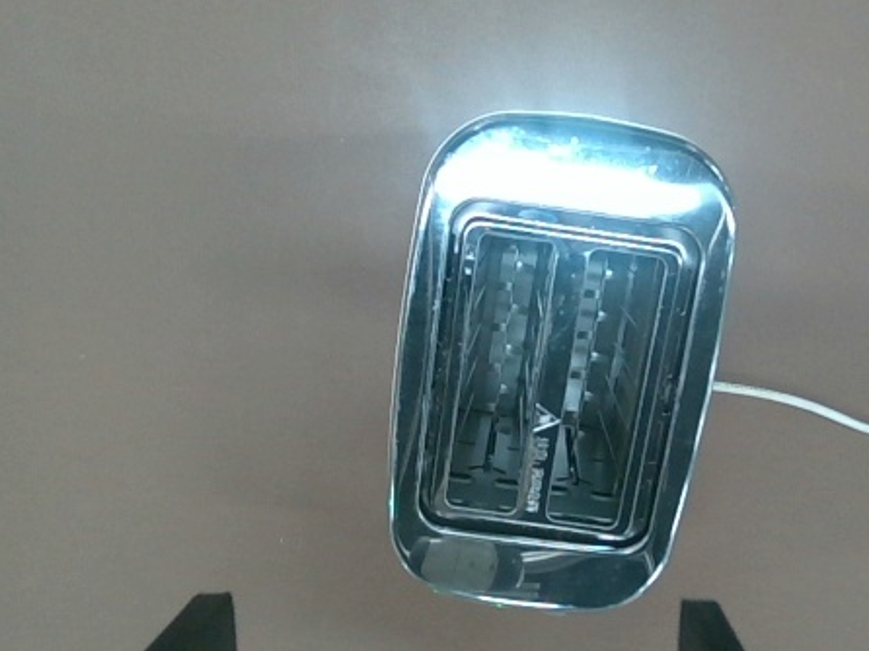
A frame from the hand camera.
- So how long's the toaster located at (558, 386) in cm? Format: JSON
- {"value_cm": 24.8}
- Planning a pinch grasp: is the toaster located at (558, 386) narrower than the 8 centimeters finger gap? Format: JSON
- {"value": false}
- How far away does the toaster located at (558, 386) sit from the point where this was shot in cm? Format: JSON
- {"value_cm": 37.1}
